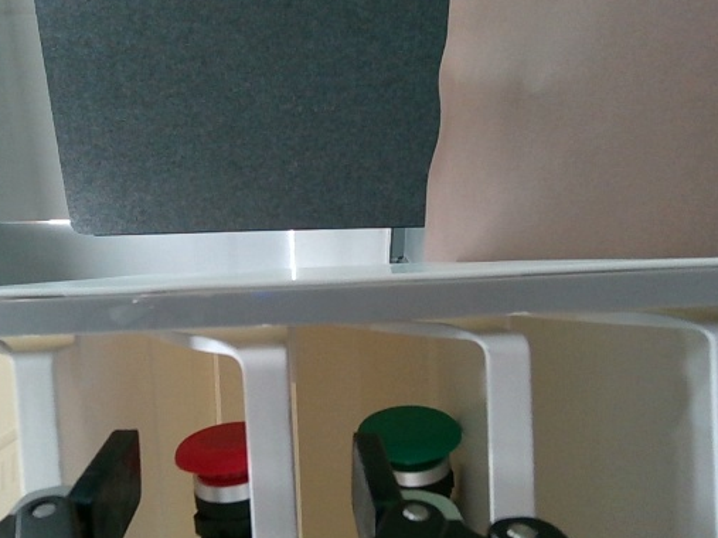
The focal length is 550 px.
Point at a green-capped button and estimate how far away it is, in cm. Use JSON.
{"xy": [419, 435], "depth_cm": 20.4}
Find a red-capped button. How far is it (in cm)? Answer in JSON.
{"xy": [211, 453], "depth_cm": 19.1}
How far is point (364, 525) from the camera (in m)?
0.131
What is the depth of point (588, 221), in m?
0.274
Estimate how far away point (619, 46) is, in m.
0.245
